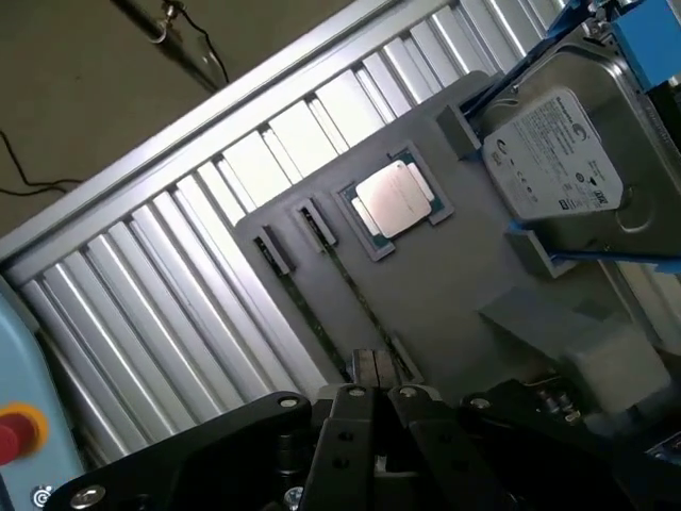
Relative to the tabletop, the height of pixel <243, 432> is 212mm.
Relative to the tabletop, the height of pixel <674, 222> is 141mm.
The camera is 303mm above the tabletop.
